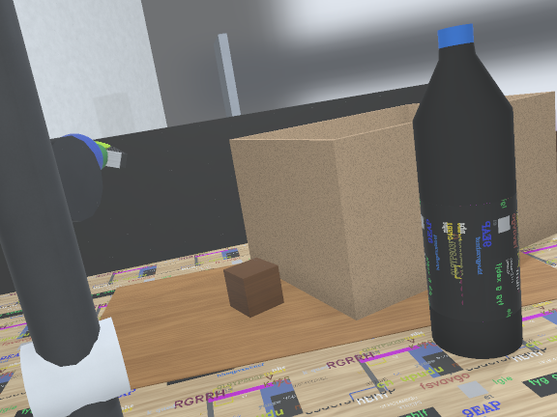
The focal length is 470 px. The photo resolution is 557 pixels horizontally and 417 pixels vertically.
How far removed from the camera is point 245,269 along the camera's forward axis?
0.635 metres

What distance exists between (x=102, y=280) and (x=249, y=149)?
1.283ft

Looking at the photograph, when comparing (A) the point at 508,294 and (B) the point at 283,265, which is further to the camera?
(B) the point at 283,265

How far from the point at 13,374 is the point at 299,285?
15.13 inches

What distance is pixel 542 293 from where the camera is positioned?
0.559m

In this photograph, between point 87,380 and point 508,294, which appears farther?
point 508,294

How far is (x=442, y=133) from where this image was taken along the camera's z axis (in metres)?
0.413

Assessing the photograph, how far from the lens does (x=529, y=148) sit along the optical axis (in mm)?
678

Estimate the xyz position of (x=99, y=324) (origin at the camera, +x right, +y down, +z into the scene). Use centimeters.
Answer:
(-12.4, 8.1, 32.1)

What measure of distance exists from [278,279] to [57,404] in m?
0.368

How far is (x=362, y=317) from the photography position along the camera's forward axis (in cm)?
56.9

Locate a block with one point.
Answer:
(253, 287)

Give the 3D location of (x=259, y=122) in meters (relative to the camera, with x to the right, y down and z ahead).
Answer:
(-0.047, -0.217, 1.164)

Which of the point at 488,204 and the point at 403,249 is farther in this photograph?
the point at 403,249

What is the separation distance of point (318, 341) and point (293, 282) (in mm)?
168

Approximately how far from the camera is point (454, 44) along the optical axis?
414 millimetres

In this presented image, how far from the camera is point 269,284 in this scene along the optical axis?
627 millimetres

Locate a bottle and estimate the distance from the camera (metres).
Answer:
[468,204], 0.419 metres

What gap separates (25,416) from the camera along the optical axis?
47.9 centimetres
